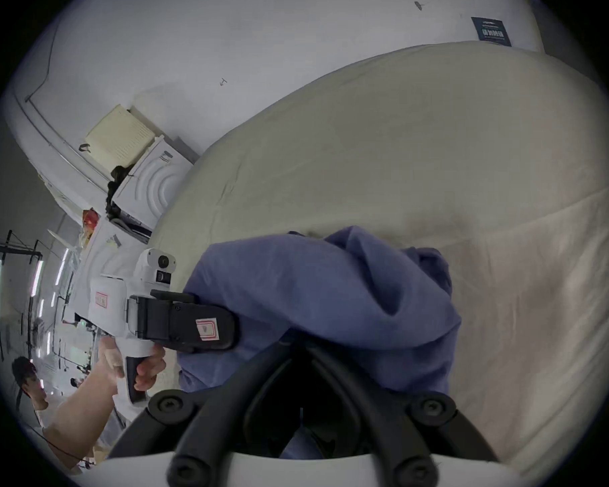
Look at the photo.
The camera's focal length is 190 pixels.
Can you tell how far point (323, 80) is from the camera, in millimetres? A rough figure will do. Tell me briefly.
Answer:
541 mm.
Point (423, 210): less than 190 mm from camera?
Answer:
Yes.
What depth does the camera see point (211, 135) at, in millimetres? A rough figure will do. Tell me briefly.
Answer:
Point (211, 135) sits about 1038 mm away.
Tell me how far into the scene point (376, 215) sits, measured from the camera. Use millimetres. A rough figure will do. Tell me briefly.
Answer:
Somewhere near 146 mm.
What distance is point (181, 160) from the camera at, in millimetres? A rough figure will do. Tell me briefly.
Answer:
It's roughly 1071 mm from the lens.
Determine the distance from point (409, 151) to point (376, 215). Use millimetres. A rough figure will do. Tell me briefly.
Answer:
Straight line: 82 mm.
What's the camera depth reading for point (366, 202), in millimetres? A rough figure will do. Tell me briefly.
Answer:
Looks like 158 mm.
